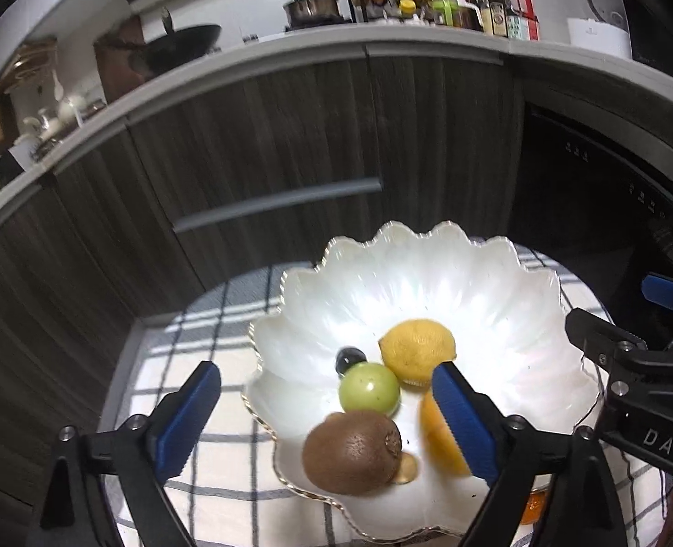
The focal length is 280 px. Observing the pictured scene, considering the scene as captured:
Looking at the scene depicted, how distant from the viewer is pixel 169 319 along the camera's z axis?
3.144 feet

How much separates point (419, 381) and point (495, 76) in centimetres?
74.0

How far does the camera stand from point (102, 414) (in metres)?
0.609

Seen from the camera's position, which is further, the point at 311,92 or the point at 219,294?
the point at 311,92

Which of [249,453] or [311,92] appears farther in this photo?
[311,92]

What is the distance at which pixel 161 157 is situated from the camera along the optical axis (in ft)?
1.872

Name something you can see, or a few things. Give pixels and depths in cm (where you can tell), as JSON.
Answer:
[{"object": "long grey bar handle", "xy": [279, 204], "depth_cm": 70.2}, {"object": "white appliance", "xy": [600, 21]}]

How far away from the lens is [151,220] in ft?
2.220

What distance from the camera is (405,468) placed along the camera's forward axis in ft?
0.520

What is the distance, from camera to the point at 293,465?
145 mm

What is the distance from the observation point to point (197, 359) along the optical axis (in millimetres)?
284

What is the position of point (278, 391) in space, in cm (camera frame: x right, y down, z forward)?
(-4.4, 9.1, 20.2)

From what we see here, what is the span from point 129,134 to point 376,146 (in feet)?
2.075

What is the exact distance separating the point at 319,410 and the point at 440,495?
0.400ft

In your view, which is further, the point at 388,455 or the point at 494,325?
the point at 494,325

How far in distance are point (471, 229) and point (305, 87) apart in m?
0.631

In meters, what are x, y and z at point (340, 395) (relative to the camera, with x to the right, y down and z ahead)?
(0.003, 0.092, 0.199)

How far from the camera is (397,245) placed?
29.7 cm
